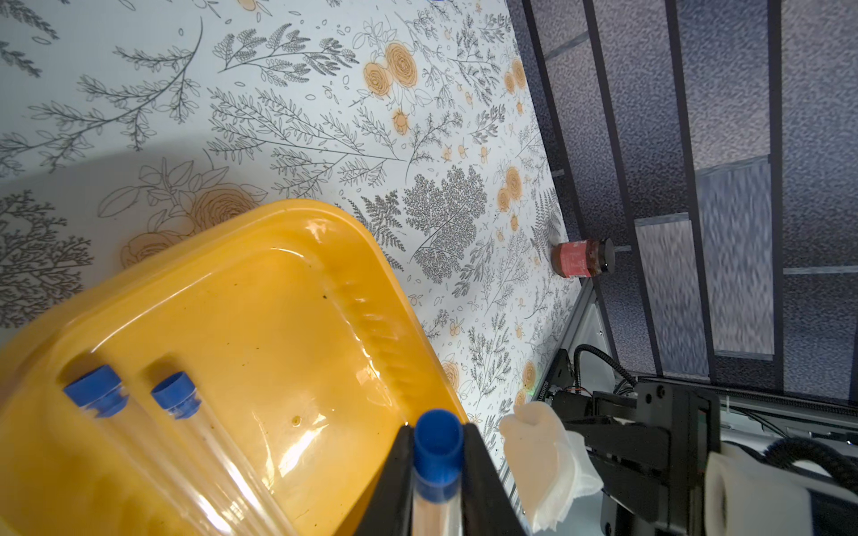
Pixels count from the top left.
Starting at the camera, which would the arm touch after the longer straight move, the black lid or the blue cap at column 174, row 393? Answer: the black lid
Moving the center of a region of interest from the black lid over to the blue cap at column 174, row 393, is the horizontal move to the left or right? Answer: left
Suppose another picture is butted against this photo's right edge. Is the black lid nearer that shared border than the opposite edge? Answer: yes
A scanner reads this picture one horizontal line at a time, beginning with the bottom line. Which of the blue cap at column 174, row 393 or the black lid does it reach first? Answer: the blue cap
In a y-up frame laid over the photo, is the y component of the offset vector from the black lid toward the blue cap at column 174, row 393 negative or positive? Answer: negative
